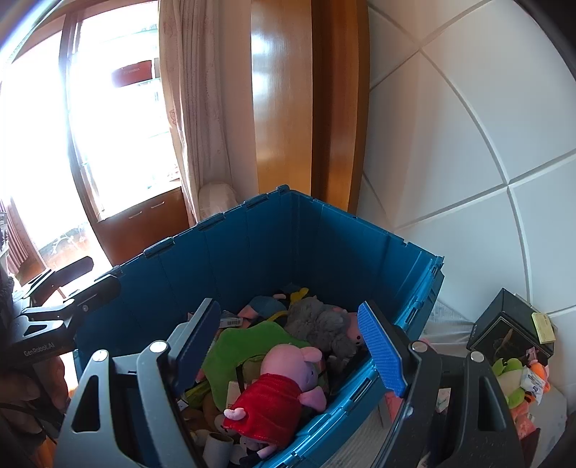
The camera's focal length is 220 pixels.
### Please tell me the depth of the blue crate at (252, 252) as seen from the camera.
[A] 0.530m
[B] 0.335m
[A]

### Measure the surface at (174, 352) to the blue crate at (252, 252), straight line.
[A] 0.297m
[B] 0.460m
[B]

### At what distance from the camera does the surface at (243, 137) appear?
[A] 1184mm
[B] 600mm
[A]

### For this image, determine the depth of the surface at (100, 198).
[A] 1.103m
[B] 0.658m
[A]

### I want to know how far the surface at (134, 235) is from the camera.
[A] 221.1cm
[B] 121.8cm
[B]

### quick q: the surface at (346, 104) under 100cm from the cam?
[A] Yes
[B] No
[A]

